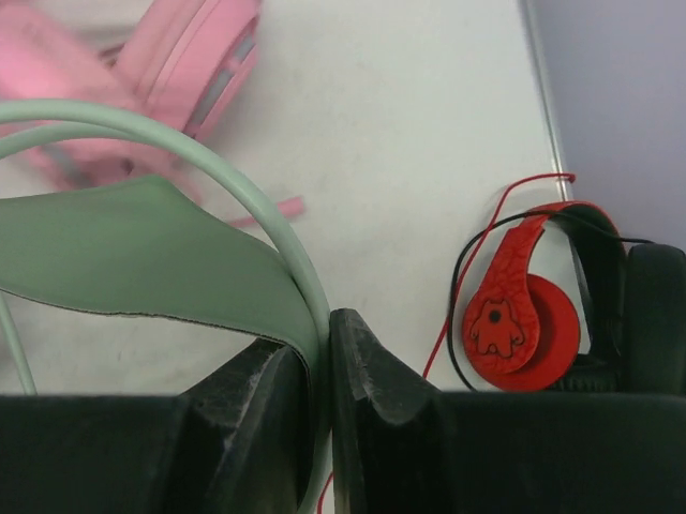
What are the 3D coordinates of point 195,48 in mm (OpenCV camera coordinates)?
(-65, -92, 202)

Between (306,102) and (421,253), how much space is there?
0.14 metres

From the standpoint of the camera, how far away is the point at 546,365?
0.32 m

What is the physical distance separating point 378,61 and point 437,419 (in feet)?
1.22

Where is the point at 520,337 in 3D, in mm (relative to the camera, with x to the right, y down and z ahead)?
(118, 54, 315)

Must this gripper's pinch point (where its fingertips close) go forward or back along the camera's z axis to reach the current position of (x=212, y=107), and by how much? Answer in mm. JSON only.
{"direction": "forward", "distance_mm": 76}

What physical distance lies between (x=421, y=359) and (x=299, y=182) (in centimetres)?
16.5

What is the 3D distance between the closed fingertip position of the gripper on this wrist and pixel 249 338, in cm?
17.1

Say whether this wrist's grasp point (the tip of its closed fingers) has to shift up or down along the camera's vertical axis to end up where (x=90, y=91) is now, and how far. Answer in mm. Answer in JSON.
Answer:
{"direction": "up", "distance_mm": 85}

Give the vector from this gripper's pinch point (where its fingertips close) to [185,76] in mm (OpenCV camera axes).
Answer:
(-61, -98, 54)

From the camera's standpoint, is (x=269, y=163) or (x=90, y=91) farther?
(x=269, y=163)

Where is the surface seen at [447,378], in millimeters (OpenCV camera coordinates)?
(83, 97, 373)

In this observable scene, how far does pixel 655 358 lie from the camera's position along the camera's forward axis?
1.014 ft

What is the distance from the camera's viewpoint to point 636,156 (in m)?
0.43

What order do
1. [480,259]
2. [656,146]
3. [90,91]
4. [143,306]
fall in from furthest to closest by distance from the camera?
[656,146]
[480,259]
[90,91]
[143,306]

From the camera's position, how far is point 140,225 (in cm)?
11.7

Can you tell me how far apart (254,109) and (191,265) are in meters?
0.23

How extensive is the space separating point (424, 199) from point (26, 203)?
11.61 inches

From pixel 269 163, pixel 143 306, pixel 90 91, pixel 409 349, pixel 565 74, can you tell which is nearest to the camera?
pixel 143 306

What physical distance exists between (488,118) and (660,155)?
0.514 ft

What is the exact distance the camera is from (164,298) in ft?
0.35

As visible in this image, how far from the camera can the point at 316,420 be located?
11.6 centimetres

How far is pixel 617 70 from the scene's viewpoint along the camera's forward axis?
43.2 cm

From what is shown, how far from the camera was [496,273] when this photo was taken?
0.34 meters

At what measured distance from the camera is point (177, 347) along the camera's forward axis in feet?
0.95

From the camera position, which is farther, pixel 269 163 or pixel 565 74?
pixel 565 74

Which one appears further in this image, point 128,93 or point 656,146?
point 656,146
